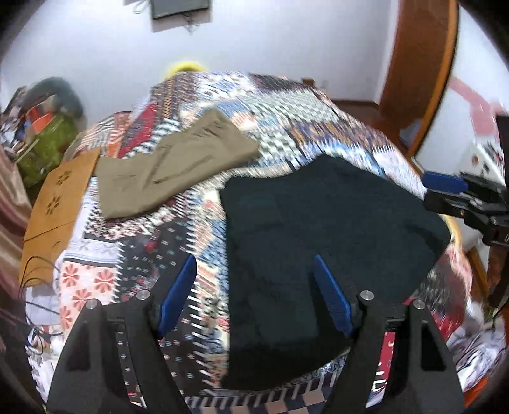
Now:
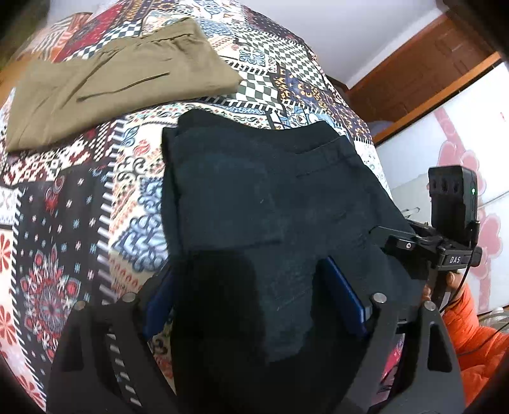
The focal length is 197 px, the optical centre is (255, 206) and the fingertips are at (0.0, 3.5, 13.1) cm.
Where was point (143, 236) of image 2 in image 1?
[216, 250]
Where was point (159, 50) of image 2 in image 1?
[200, 139]
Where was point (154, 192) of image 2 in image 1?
[220, 227]
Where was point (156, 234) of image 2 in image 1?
[224, 247]
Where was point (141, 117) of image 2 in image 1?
[202, 186]
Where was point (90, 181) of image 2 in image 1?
[178, 229]
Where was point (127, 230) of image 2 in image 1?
[206, 249]
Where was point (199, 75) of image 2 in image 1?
[233, 150]
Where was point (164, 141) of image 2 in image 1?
[221, 198]
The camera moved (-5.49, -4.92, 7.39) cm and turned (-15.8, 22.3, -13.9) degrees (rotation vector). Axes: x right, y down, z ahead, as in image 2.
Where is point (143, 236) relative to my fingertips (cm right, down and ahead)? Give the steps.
In image 1: (216, 250)
Lens distortion: significant, but it mostly cancels in the depth
With the camera's turn undone = (216, 250) rotated by (15.8, -22.3, 13.9) degrees = (122, 175)
Disparity in y = 175 - 236 = -61 px
Pixels from centre = 175 - 206 = -31 px
Depth = (focal length · move down - pixels from centre · move ahead) / disparity = (197 · (-4.92) - (-31) · 7.39) / (-61) = (-969.24 - (-229.09)) / (-61) = -740.15 / (-61) = 12.1 cm
Right of the camera ≈ -7.9 cm
Down from the camera ≈ 2.1 cm
Offset = (right, down, depth) - fingertips = (-7.9, 2.1, 12.1) - (0.0, 3.5, 13.1) = (-7.9, -1.4, -1.0) cm
Between the fingers? no
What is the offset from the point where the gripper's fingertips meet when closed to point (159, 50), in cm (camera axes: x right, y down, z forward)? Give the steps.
In image 1: (200, 139)
Lens distortion: too large to triangulate
Estimated depth ≈ 16.7 cm
Right of the camera ≈ -12.3 cm
Down from the camera ≈ -19.9 cm
Offset = (right, down, depth) - fingertips = (-12.3, -19.9, 16.7) - (0.0, 3.5, 13.1) = (-12.3, -23.4, 3.6) cm
Between the fingers? no
